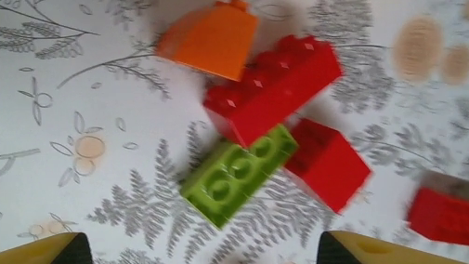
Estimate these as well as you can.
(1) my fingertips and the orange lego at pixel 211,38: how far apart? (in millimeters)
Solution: 86 mm
